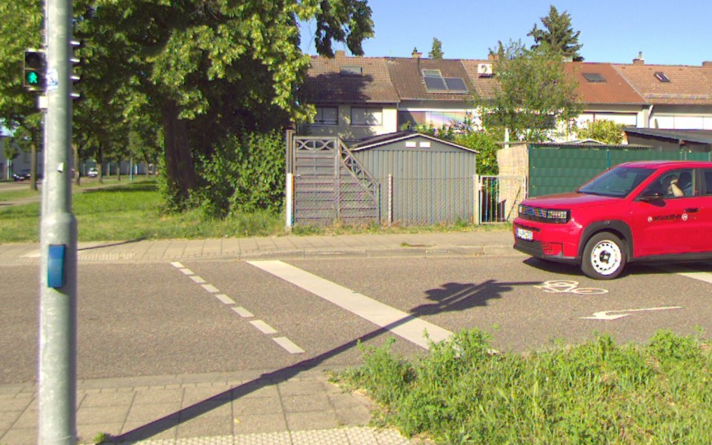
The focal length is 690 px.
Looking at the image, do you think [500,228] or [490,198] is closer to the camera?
[500,228]

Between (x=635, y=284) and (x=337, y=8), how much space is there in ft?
36.2

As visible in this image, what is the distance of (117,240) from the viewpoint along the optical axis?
11590mm

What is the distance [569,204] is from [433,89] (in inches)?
1183

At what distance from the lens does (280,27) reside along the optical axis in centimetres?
1338

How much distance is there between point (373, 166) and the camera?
13.9 meters

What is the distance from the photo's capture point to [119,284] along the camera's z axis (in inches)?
310

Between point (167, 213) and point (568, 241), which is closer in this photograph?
point (568, 241)

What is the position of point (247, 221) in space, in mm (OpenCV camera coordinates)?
(-2078, -26, 13393)

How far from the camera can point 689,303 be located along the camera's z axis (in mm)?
7142

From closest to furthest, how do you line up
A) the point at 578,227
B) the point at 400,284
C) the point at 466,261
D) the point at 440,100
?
the point at 400,284 → the point at 578,227 → the point at 466,261 → the point at 440,100

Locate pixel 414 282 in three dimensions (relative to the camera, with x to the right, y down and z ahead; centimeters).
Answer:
(68, 67, 811)

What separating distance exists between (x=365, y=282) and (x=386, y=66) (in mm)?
34065

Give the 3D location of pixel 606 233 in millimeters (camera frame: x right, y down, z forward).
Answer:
(3283, 142, 8946)

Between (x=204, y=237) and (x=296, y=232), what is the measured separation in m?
1.55

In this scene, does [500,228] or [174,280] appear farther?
[500,228]

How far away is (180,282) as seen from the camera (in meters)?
7.98

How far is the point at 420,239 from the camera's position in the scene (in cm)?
1125

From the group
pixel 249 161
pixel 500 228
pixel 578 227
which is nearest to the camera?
pixel 578 227

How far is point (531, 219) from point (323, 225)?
4706 millimetres

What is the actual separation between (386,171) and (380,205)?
2.19ft

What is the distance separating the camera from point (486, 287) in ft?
25.7

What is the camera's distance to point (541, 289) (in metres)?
7.88
